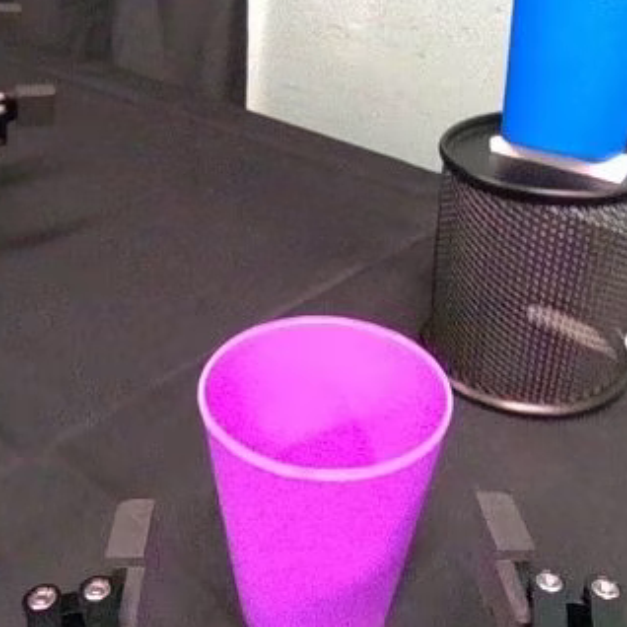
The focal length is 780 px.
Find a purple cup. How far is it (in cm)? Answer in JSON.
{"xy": [326, 411], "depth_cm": 23.0}
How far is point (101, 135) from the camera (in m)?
0.604
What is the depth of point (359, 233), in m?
0.457
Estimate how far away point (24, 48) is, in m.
0.857
